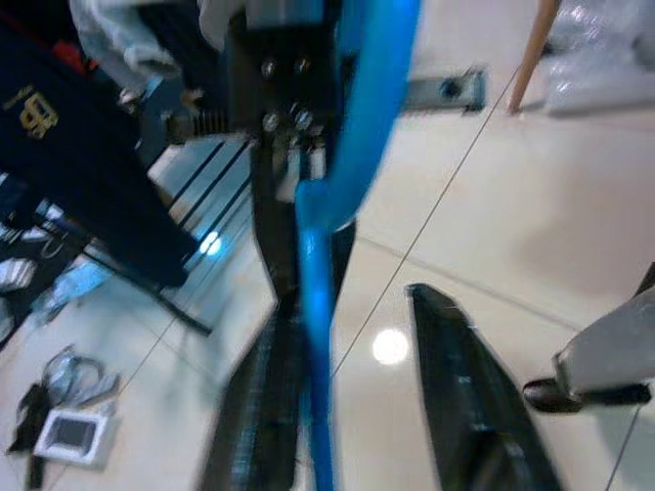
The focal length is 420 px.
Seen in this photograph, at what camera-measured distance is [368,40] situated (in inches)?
2.78

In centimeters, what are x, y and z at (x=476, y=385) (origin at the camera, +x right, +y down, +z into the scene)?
(2.6, 2.5, 7.4)

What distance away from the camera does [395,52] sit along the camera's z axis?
7.0cm

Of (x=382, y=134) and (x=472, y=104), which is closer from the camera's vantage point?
(x=382, y=134)

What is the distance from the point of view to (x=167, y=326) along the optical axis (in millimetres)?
1264

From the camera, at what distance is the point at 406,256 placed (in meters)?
1.149

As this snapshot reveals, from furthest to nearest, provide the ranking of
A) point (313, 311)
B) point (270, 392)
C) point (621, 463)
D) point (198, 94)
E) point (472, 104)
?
point (198, 94) > point (621, 463) > point (472, 104) > point (313, 311) > point (270, 392)

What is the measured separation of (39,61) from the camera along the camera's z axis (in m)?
0.896

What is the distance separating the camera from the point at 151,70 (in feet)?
2.908

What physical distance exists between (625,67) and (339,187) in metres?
1.419

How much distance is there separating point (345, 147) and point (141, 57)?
3.042 feet

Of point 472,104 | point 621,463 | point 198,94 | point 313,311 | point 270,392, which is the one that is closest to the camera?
point 270,392

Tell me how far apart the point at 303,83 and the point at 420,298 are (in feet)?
0.276

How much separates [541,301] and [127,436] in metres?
1.122

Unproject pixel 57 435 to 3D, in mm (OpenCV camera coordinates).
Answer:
(-758, 532, 1148)

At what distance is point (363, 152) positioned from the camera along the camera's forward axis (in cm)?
7.6

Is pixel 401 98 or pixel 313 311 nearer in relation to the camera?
pixel 401 98

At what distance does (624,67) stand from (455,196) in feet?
1.896

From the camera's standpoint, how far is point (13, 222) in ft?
2.555

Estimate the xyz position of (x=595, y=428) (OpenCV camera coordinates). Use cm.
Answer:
(52.4, 36.6, 82.0)

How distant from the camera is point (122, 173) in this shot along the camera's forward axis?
101.9 centimetres

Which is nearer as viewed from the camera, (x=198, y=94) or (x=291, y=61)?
(x=291, y=61)

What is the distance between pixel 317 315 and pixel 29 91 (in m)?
1.045
